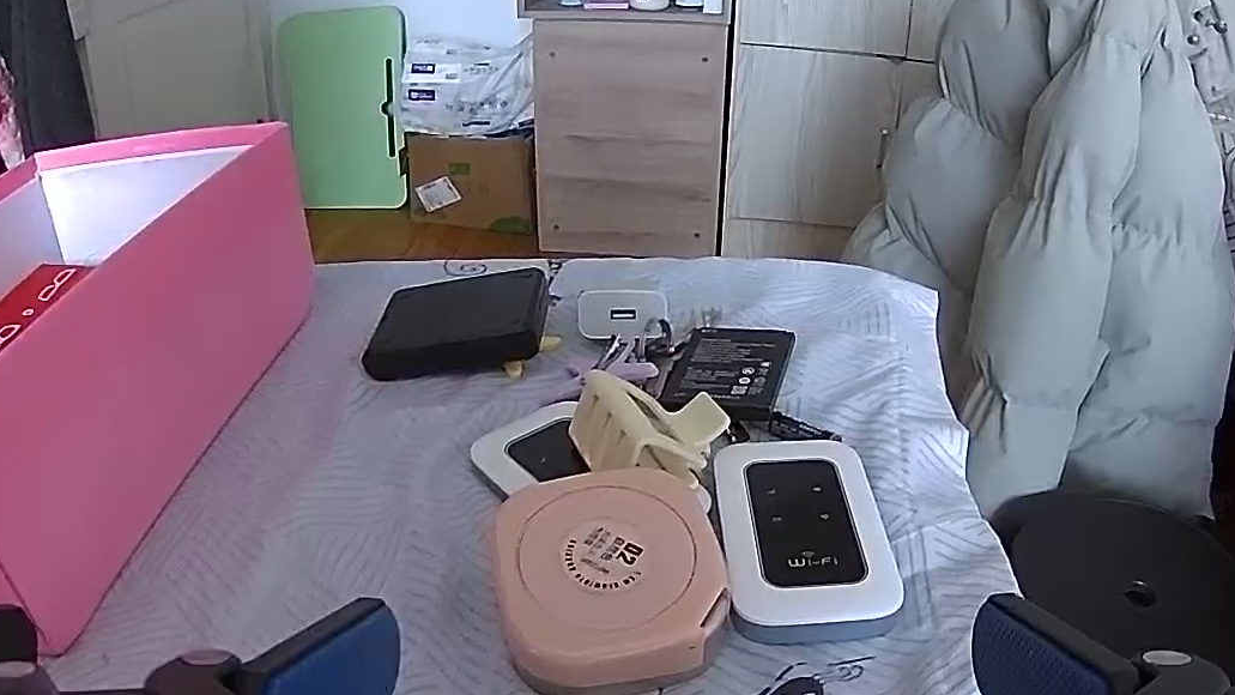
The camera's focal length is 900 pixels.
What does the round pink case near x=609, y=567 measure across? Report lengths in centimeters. 6.8 cm
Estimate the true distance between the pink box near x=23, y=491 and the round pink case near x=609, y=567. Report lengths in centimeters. 20.1 cm
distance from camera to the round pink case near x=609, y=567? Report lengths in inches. 10.4 in
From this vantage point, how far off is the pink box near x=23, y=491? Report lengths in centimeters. 23.9 cm
